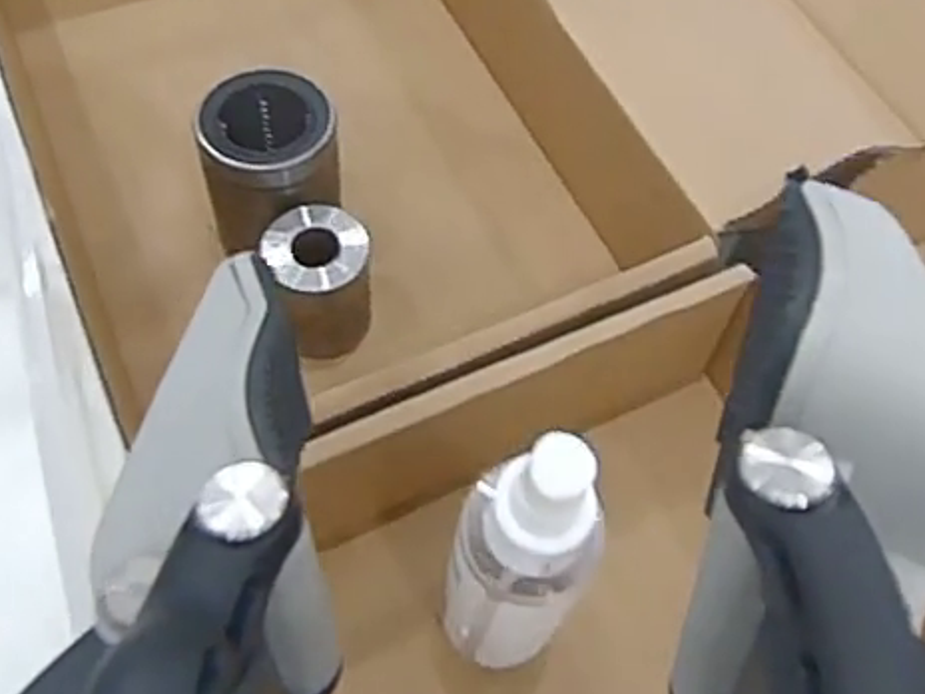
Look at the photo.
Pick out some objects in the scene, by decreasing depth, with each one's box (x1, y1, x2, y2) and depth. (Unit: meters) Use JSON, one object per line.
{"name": "dark metal cylinder", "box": [193, 68, 339, 255], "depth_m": 0.369}
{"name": "small silver metal cylinder", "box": [257, 203, 373, 359], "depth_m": 0.354}

